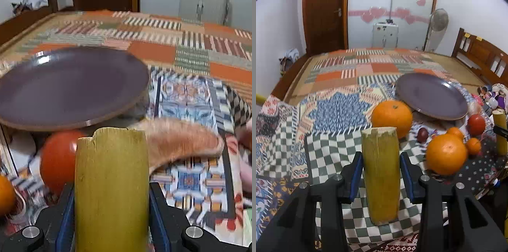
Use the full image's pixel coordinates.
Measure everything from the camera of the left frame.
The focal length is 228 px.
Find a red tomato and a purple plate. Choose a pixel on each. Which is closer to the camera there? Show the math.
Red tomato: at (60, 161), depth ≈ 14.8 cm
Purple plate: at (69, 85), depth ≈ 27.4 cm
Depths: 14.8 < 27.4
Closer: red tomato
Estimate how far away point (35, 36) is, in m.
1.002
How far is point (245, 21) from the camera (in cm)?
160.8
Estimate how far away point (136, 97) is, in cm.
21.9
